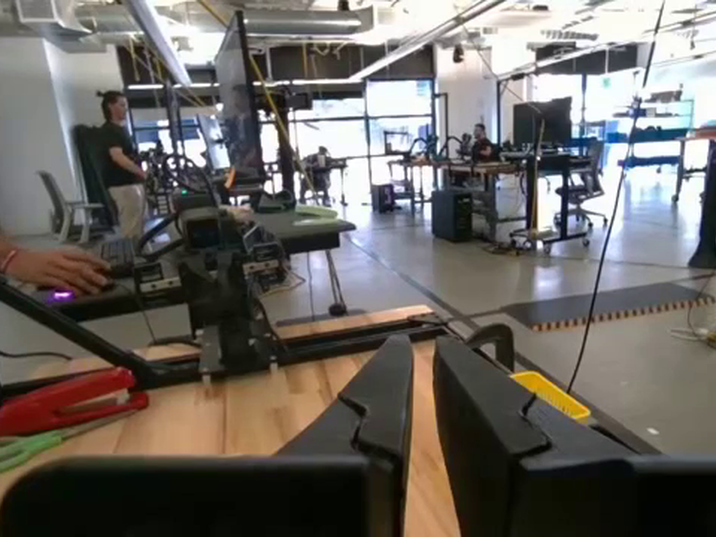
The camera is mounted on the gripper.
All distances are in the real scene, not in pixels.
Going straight from the spot at pixel <616, 115> to the spot at pixel <692, 126> covers 0.79 metres.
Of the spot at pixel <691, 366> and the spot at pixel <348, 172>, the lower depth value goes to the spot at pixel <691, 366>.
The estimated depth of the spot at pixel <692, 126> from the camera is 4.90 metres.
From the viewpoint of this photo, the spot at pixel <582, 209> is 4.81 metres away.
